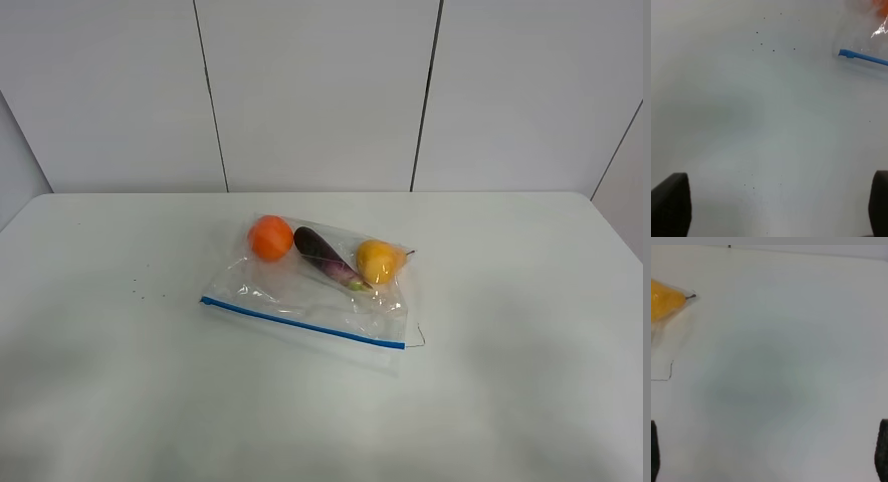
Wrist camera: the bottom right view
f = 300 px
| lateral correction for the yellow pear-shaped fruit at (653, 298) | Left |
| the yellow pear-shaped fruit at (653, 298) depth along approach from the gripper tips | 16.3in |
